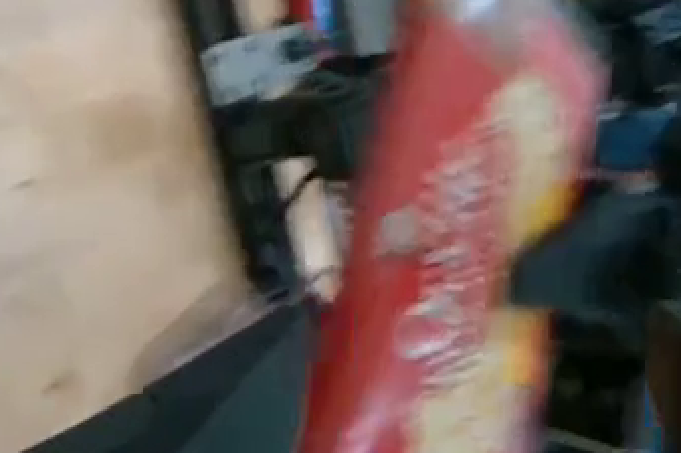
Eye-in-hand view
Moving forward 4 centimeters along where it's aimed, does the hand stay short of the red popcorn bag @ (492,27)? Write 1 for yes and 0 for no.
1

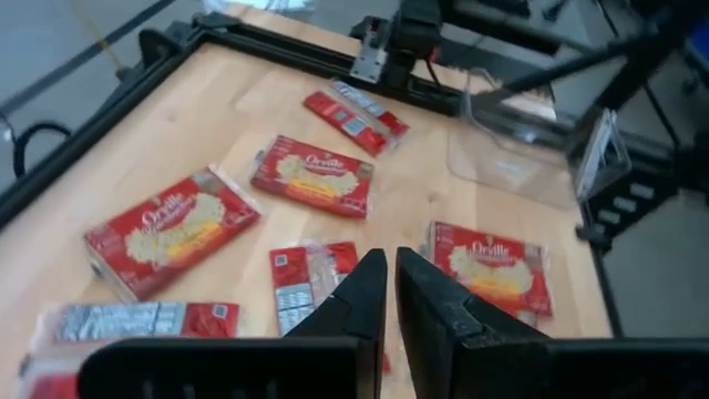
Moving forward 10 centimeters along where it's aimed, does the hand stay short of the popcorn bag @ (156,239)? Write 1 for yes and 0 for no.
1

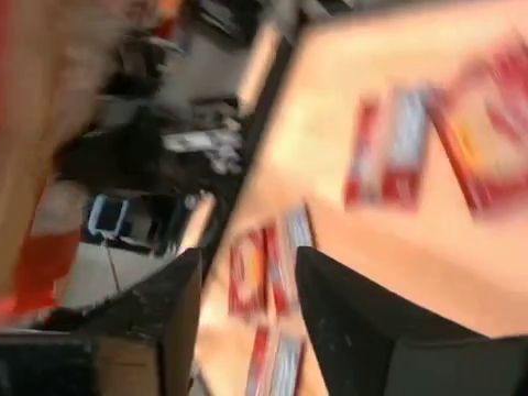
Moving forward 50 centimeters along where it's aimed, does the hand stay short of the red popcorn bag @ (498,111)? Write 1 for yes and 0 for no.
0

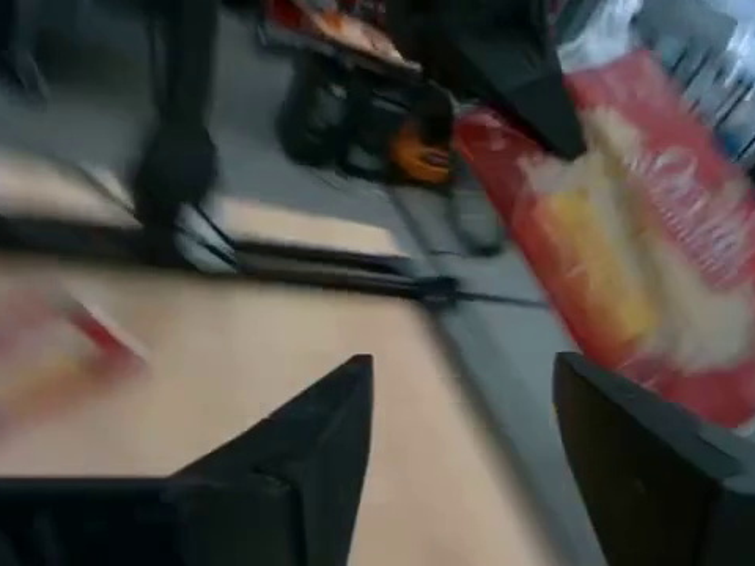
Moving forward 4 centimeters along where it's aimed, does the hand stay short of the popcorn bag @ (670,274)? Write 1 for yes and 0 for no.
1

